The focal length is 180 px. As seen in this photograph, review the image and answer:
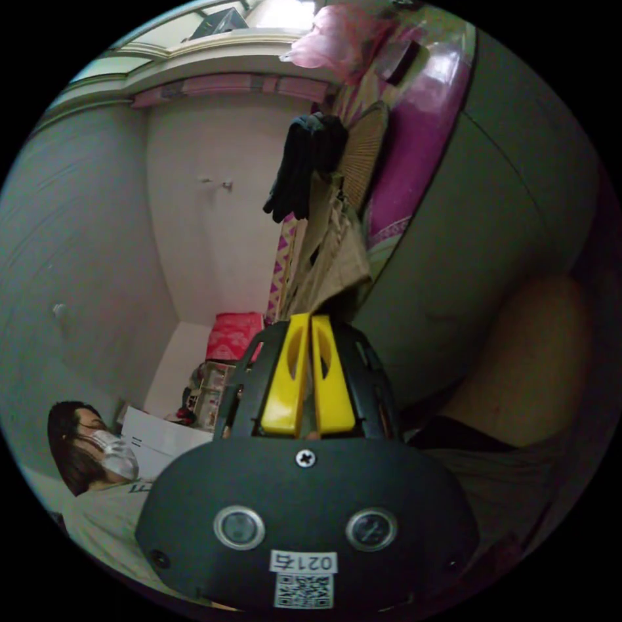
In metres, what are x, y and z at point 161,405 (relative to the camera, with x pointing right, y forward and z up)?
(-2.640, 2.372, -1.645)

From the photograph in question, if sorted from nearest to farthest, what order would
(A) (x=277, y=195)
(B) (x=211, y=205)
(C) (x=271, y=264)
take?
(A) (x=277, y=195) → (B) (x=211, y=205) → (C) (x=271, y=264)

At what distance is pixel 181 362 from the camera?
301.7cm

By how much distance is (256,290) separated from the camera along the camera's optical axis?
306.1 centimetres

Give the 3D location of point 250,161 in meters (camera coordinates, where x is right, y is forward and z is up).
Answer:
(-0.667, 1.618, 1.671)

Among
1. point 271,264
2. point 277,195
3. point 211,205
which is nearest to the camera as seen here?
point 277,195

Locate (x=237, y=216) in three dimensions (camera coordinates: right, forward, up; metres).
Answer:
(-0.938, 2.110, 1.220)

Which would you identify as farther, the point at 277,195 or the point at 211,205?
the point at 211,205

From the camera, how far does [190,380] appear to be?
9.132 ft

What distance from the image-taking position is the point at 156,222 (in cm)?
194.2

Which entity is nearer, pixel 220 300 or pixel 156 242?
pixel 156 242

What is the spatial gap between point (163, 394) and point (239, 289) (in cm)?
241.4

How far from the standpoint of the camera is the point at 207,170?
1607 millimetres

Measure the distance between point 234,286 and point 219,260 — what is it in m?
0.543

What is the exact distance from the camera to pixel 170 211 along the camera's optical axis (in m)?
1.881

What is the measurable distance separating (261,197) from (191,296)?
2269 millimetres

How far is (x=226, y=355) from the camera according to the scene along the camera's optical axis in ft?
9.916

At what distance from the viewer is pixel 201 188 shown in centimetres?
175.7

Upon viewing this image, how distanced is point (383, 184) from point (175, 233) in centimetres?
294.1

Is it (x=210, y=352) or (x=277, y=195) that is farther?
(x=210, y=352)

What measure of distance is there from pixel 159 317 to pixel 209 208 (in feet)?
7.166

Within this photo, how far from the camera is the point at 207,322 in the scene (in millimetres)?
3628

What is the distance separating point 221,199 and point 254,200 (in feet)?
1.393
